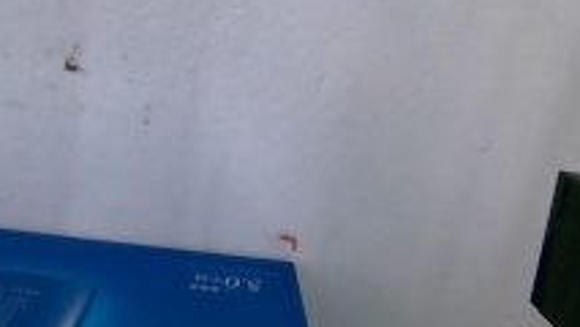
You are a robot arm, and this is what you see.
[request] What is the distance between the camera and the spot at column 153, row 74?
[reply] 0.270 m
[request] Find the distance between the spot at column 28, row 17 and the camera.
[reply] 0.255 m
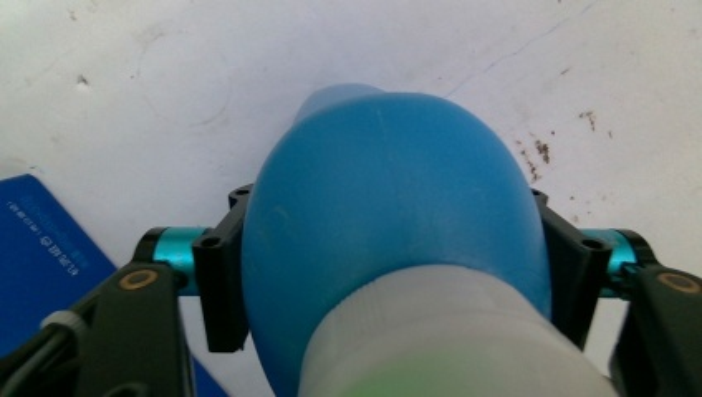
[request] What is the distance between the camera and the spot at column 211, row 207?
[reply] 0.218 m
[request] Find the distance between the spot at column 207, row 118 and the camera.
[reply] 0.203 m
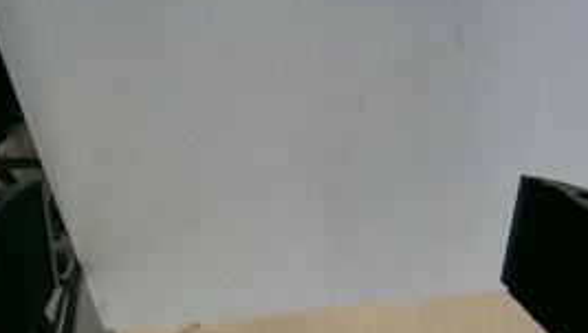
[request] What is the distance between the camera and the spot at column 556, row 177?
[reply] 0.380 m
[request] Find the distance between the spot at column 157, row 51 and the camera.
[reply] 0.309 m
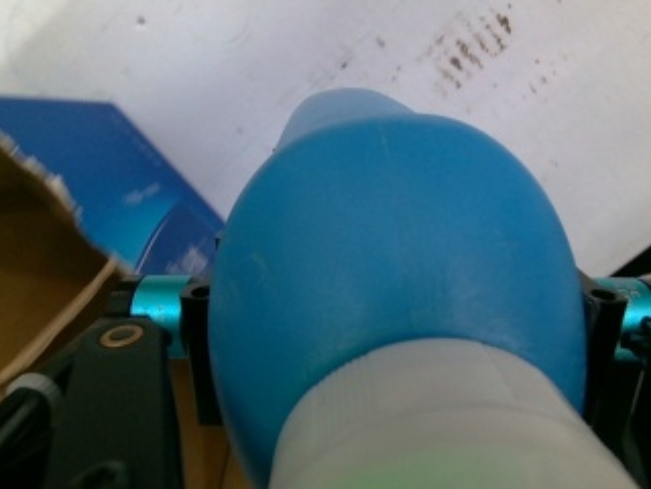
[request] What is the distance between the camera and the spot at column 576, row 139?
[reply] 0.352 m
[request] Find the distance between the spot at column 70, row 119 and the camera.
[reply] 0.266 m
